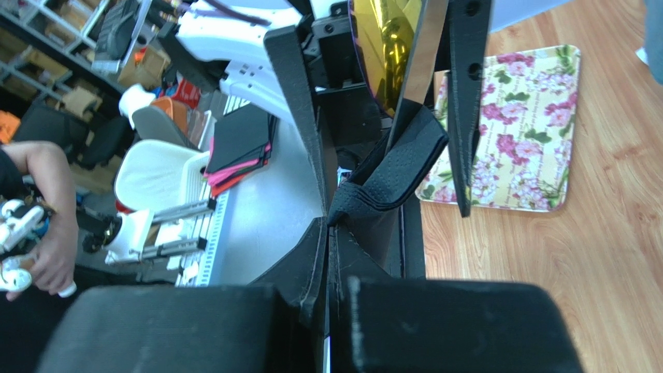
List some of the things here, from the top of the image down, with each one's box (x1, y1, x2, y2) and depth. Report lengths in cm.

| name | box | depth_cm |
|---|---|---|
| floral tray | [416, 45, 580, 212] | 54.4 |
| cardboard box | [118, 46, 170, 90] | 341.3 |
| cardboard box | [24, 48, 68, 84] | 398.4 |
| cardboard box | [3, 76, 38, 101] | 390.2 |
| cardboard box | [62, 87, 102, 122] | 344.2 |
| orange plastic container | [151, 96, 189, 135] | 256.4 |
| black office chair | [12, 103, 131, 170] | 308.4 |

